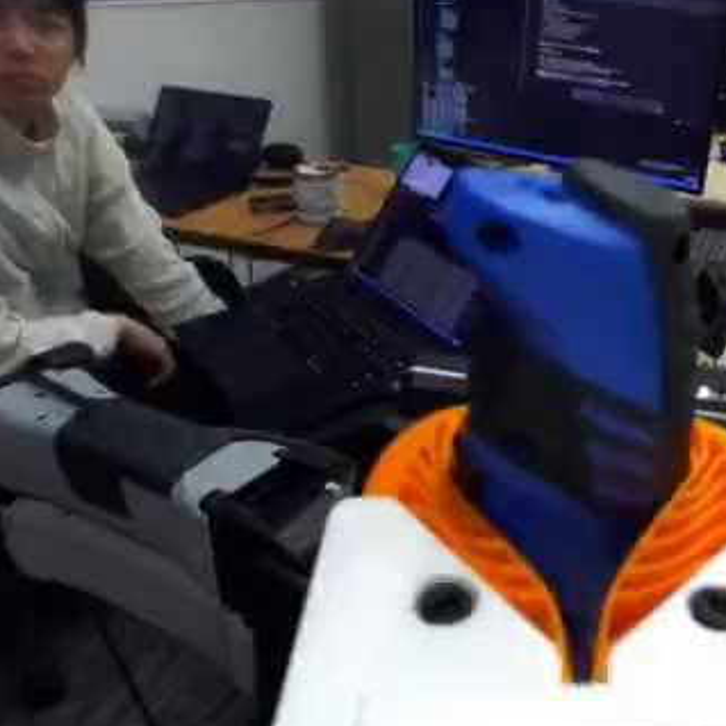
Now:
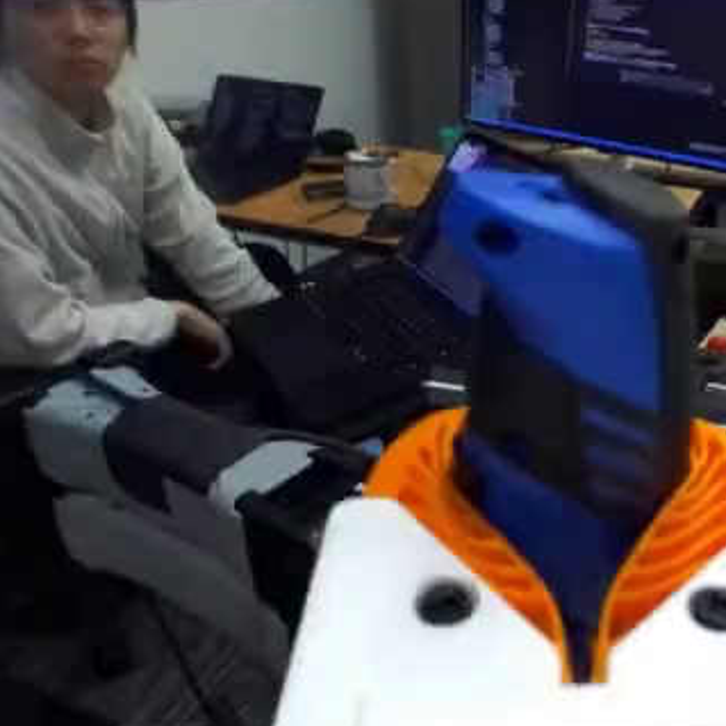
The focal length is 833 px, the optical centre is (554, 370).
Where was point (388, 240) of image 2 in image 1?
[339, 253]
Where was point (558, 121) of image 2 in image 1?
[511, 138]
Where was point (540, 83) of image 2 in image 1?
[493, 99]
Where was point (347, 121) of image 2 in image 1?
[294, 136]
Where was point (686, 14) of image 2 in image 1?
[637, 35]
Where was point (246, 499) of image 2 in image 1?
[213, 499]
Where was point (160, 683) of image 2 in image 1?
[95, 712]
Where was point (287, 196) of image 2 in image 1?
[234, 210]
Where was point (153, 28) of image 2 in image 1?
[101, 35]
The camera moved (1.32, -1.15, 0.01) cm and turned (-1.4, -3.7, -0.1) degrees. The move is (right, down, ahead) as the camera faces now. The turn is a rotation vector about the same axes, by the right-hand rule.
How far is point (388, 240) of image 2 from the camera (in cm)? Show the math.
Match in image 1: (339, 253)
Lens distortion: small
Without the rotation = (339, 253) rotated by (1.4, 3.7, 0.1) degrees = (395, 234)
Parallax in x = 395 - 388 = 7 px, too small to triangulate
Depth by eye ≈ 152.8 cm
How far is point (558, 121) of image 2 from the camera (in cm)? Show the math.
Match in image 1: (511, 138)
Lens distortion: small
Without the rotation = (511, 138) rotated by (1.4, 3.7, 0.1) degrees = (565, 116)
Parallax in x = 565 - 558 = 7 px, too small to triangulate
Depth by eye ≈ 157.3 cm
